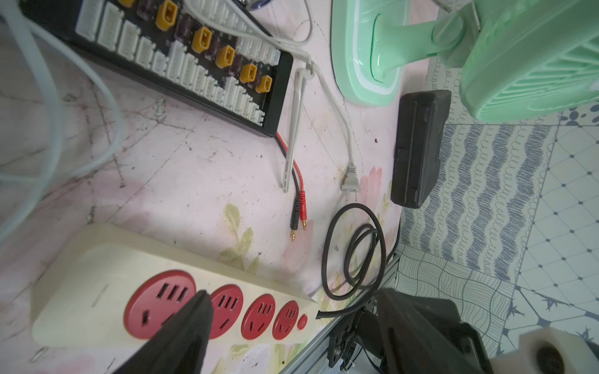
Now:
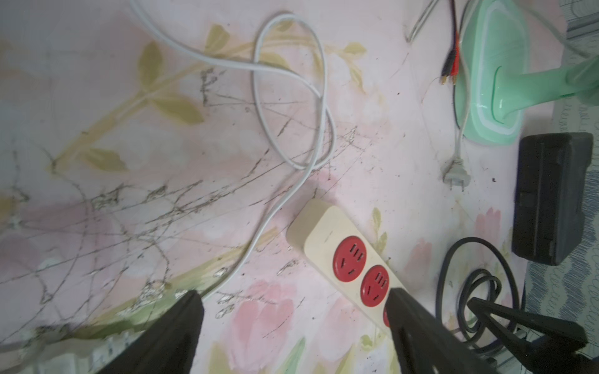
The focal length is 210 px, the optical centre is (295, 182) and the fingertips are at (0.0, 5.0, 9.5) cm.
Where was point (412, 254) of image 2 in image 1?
[290, 238]
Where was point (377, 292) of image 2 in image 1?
[226, 316]
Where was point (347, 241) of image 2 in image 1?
[151, 285]
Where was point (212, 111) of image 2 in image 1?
out of view
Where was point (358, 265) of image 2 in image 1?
[180, 305]
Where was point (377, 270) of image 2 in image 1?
[222, 293]
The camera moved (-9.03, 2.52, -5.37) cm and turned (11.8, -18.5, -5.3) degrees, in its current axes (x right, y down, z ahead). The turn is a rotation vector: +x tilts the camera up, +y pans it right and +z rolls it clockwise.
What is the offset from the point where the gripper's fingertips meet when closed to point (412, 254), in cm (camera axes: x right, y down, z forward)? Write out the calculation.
In image 1: (290, 238)
Lens distortion: small
Without the rotation = (290, 238) rotated by (-11.8, 18.5, 5.3) degrees = (354, 294)
Shift in x = 354 − 412 = -58 px
Pixels from centre = 354 − 295 = 59 px
Depth = (focal length × move right − pixels from centre × move ahead) / shift = (210 × (-9.03) − 59 × (-5.37)) / (-58) = (-1896.3 − (-316.83)) / (-58) = -1579.47 / (-58) = 27.2 cm
Right of the camera ≈ 15.1 cm
Down from the camera ≈ 8.8 cm
Offset = (right, down, depth) − fingertips = (15.1, 8.8, 27.2) − (0.0, 5.0, 9.5) = (15.1, 3.8, 17.7) cm
Between the fingers? no
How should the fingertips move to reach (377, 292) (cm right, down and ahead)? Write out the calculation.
In image 1: (226, 316)
Lens distortion: small
Without the rotation = (226, 316) rotated by (-11.8, 18.5, 5.3) degrees = (276, 370)
Shift in x = 276 − 377 = -101 px
Pixels from centre = 276 − 295 = -19 px
Depth = (focal length × move right − pixels from centre × move ahead) / shift = (210 × (-9.03) − (-19) × (-5.37)) / (-101) = (-1896.3 − 102.03) / (-101) = -1998.33 / (-101) = 19.8 cm
Right of the camera ≈ 7.7 cm
Down from the camera ≈ 9.7 cm
Offset = (right, down, depth) − fingertips = (7.7, 9.7, 19.8) − (0.0, 5.0, 9.5) = (7.7, 4.7, 10.3) cm
Between the fingers? no
